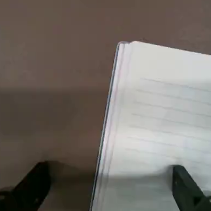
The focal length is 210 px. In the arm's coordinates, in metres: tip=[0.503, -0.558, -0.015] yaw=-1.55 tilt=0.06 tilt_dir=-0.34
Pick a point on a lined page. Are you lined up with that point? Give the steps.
Lined page: at (203, 116)
Spot straight below the gripper: (112, 166)
Gap right in the image ≈ 0.060 m
Gap up in the image ≈ 0.040 m
Image right, in the arm's axes = (cos(yaw), sin(yaw)) = (cos(-1.55), sin(-1.55)) = (0.021, -1.000)
Image up, in the arm's axes = (-sin(yaw), cos(yaw)) = (1.000, 0.021)
Move = gap right × image right + gap up × image up = 0.060 × (0.021, -1.000) + 0.040 × (1.000, 0.021) = (0.041, -0.059) m
Target = tip + move = (0.503, -0.558) + (0.041, -0.059) = (0.544, -0.617) m
Distance to move = √(0.041² + (-0.059)²) = 0.072 m
Lined up (within 0.02 m)? 0.072 ≥ 0.02, so no
